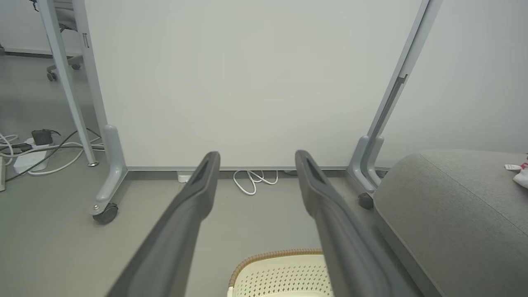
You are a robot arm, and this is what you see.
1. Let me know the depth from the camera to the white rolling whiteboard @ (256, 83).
Around 65.4 centimeters
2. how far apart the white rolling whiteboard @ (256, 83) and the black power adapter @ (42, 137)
Around 99.6 centimeters
